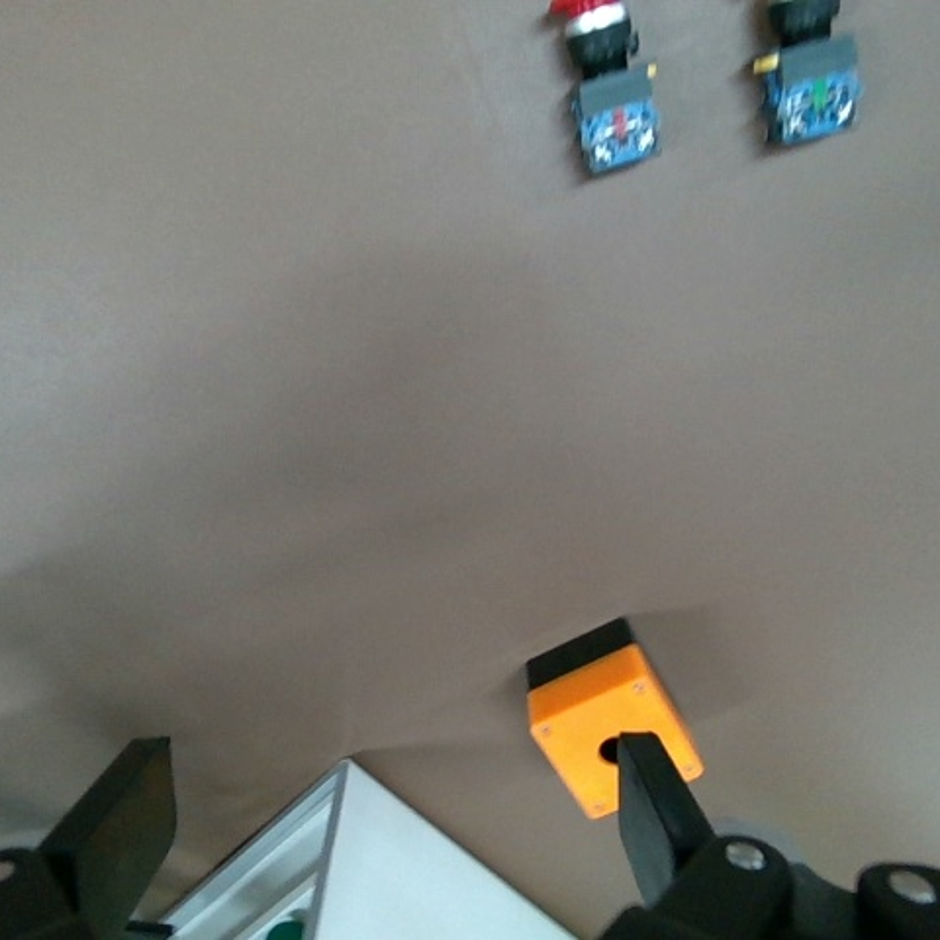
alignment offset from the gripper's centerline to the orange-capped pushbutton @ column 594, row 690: Right: 96 mm, down: 90 mm.
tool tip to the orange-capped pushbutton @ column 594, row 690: 279 mm.
